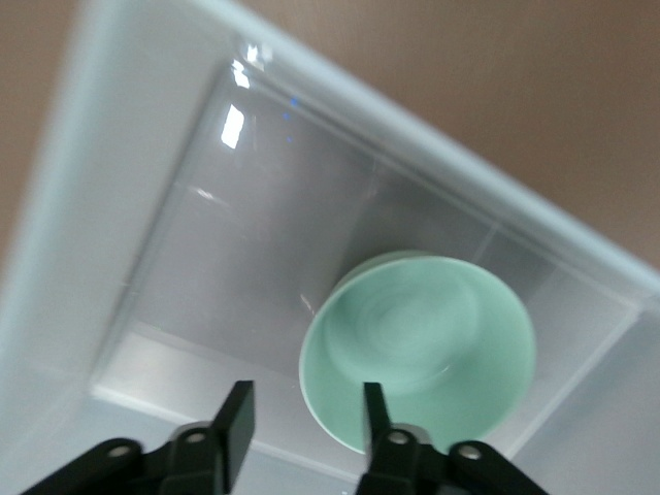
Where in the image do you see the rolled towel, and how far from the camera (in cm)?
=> This image doesn't seem to have a rolled towel in it.
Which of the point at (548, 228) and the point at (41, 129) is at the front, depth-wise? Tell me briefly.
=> The point at (41, 129), by the look of it.
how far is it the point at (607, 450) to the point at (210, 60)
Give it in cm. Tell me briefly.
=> Roughly 33.3 cm in a straight line.
